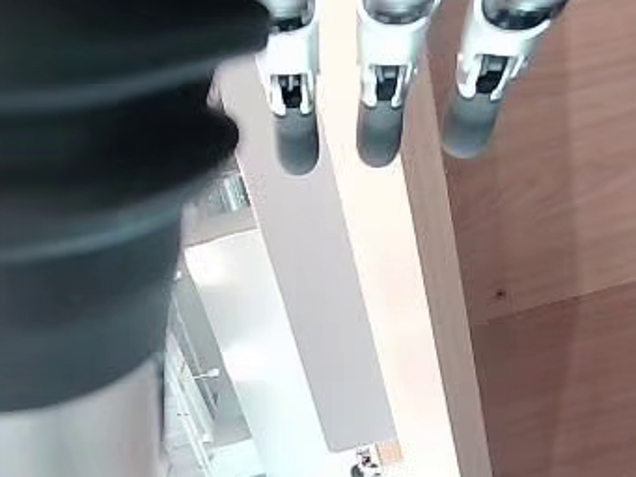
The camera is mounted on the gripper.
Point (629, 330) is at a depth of 21 in.
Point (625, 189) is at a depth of 23 in.
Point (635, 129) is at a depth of 23 in.
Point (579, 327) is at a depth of 22 in.
